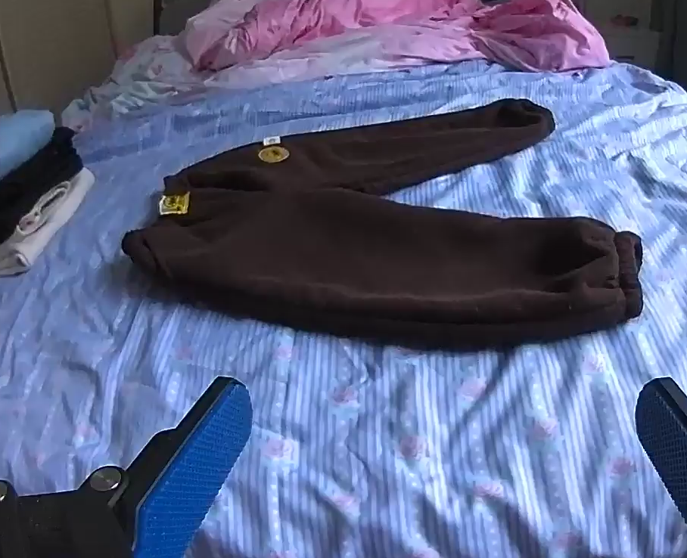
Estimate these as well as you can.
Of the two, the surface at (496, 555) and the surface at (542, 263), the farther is the surface at (542, 263).
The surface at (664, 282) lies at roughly 373 mm from the camera.
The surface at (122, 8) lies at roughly 2079 mm from the camera.
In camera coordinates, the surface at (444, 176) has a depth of 572 mm.
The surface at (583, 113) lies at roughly 663 mm from the camera.
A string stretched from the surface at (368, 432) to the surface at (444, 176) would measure 356 mm.
